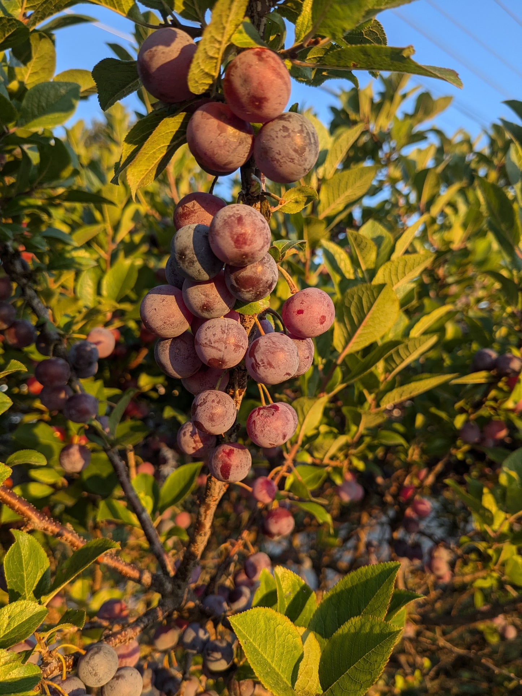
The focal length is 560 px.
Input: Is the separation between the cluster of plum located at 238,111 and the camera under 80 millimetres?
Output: nope
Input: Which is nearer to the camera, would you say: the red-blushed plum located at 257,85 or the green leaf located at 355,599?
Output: Looks like the red-blushed plum.
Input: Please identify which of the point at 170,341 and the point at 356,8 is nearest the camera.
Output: The point at 356,8 is closest.
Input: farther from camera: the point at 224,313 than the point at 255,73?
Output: yep
